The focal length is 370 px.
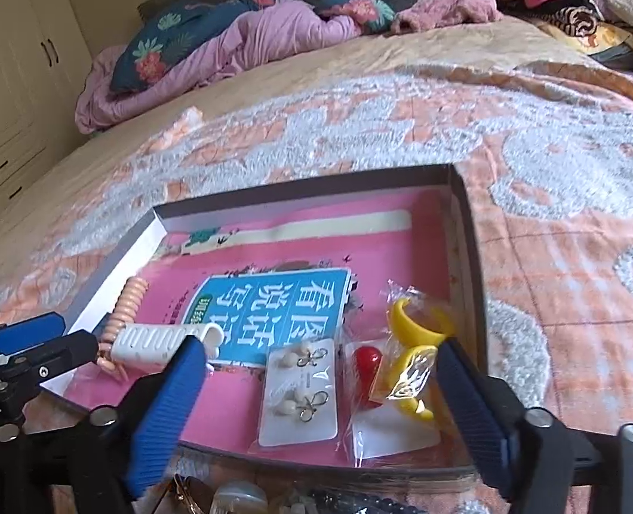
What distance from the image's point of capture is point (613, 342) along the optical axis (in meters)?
0.145

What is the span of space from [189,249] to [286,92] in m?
0.567

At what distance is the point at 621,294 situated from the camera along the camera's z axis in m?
0.164

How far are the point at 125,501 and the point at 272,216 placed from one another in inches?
11.56

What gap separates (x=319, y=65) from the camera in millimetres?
961

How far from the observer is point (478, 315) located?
0.545 feet

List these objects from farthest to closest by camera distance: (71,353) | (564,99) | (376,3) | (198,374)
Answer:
(376,3) > (564,99) > (71,353) > (198,374)

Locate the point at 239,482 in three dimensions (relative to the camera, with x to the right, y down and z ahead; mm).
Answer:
(-33, 98, 136)

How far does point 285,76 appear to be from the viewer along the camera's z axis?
953 mm

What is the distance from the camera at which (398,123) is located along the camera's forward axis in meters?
0.456

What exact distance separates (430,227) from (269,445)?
192 mm

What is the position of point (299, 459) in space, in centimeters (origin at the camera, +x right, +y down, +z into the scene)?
(-0.8, 9.6, 15.4)

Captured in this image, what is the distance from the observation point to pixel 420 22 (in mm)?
1064

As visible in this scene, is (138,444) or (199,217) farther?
(199,217)

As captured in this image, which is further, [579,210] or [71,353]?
[579,210]

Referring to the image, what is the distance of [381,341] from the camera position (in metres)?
0.195

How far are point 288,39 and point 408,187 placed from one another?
1.249 meters

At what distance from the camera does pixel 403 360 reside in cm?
15.5

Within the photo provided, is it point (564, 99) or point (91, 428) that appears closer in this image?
point (91, 428)

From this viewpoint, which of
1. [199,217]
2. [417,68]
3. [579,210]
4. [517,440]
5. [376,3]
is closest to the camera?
[517,440]

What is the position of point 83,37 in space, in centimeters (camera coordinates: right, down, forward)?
(-185.5, -171.5, 207.6)

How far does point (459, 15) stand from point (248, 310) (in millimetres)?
1316

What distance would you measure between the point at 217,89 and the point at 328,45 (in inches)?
18.21
